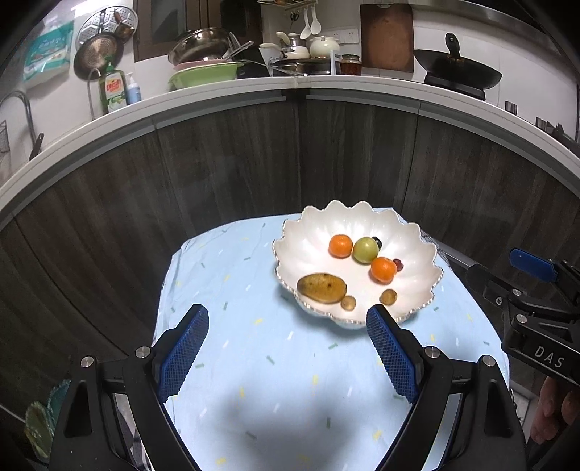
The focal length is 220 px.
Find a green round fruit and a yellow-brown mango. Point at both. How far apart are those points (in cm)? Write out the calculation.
Green round fruit: at (365, 249), depth: about 37.7 cm
Yellow-brown mango: at (322, 288), depth: about 30.9 cm
Gap across the image: about 10.4 cm
Depth gap = 37.7 - 30.9 = 6.8 cm
Distance = sqrt(gap across the image^2 + depth gap^2) = sqrt(10.4^2 + 6.8^2) = 12.4 cm
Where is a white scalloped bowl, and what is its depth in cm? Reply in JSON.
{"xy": [312, 232], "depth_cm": 43.6}
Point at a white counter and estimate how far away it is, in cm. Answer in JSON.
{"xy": [290, 83], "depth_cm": 53.0}
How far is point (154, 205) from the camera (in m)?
0.456
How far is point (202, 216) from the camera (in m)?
0.572
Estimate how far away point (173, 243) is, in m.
0.538
